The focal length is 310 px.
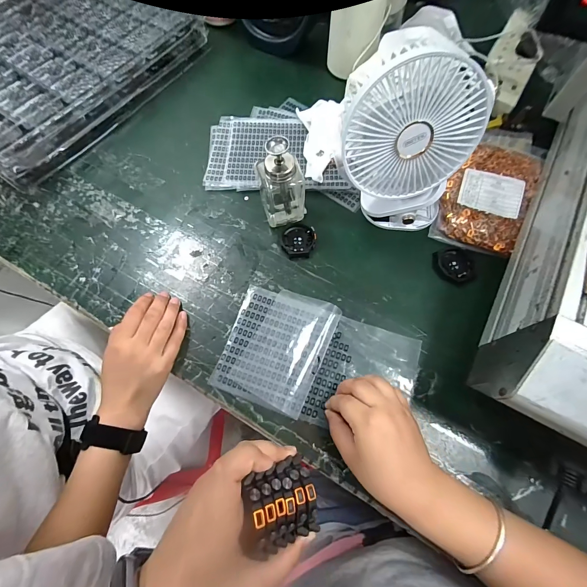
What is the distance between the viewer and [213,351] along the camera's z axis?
38.1 centimetres

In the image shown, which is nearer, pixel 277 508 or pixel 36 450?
pixel 277 508

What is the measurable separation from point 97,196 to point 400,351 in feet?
1.614

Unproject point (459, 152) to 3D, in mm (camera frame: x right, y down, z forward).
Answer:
(189, -160, 351)

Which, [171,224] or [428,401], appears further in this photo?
[171,224]

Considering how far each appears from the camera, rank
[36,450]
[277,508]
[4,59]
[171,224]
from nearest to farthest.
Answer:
[277,508] → [36,450] → [171,224] → [4,59]

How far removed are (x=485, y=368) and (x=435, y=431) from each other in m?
0.093

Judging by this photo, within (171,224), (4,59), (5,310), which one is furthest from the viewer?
(5,310)

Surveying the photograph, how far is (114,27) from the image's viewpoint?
533 mm

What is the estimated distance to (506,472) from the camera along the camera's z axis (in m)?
0.332

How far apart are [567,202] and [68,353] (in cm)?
69.9

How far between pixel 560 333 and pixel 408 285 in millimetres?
193

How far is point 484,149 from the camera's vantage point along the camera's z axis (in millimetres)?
449

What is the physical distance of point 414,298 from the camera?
408 mm

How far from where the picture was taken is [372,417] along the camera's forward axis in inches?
11.06

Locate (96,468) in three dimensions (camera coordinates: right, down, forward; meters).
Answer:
(-0.202, 0.180, 0.315)

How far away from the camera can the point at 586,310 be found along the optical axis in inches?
9.53

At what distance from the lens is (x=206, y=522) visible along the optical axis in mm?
201

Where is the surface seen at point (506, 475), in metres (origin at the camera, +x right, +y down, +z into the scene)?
(0.228, 0.196, 0.329)

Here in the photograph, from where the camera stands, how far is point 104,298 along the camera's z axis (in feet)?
1.336

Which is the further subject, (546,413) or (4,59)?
(4,59)

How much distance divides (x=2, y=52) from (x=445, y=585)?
95.8 centimetres

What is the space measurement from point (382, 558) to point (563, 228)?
0.380 meters
